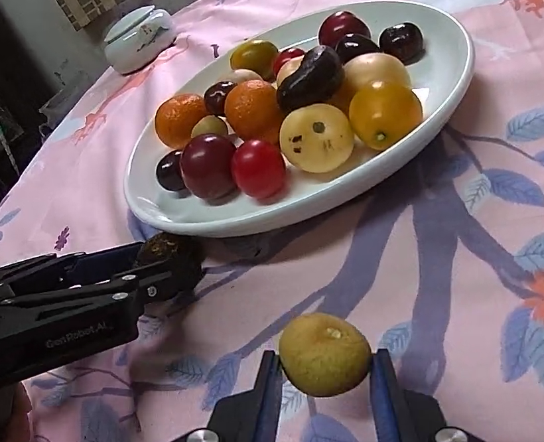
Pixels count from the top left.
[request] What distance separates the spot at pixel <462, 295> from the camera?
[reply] 0.147 metres
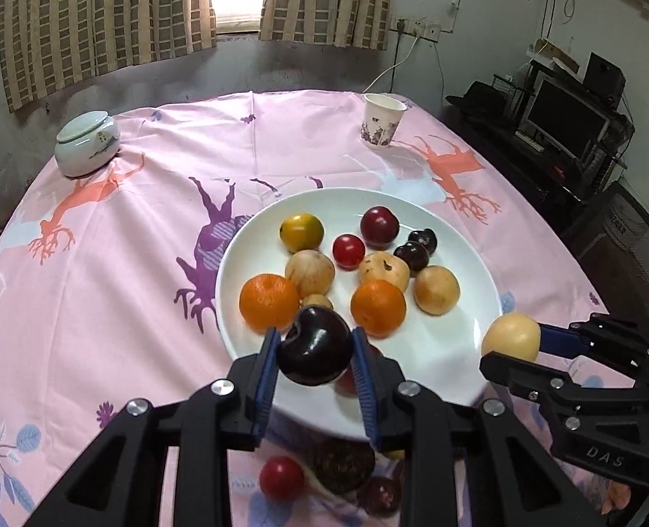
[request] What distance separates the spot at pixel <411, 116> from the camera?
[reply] 0.561 metres
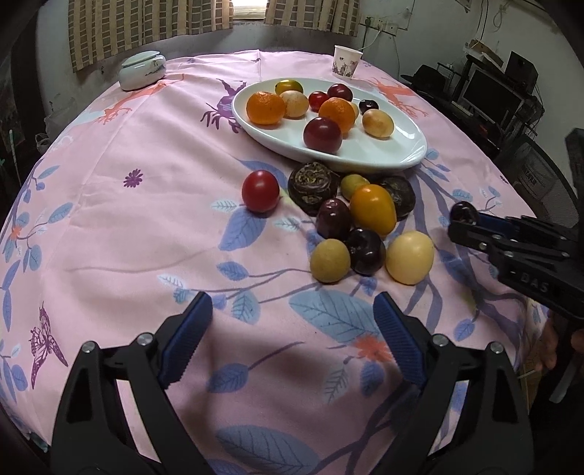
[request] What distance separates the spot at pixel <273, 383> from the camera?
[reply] 0.100 metres
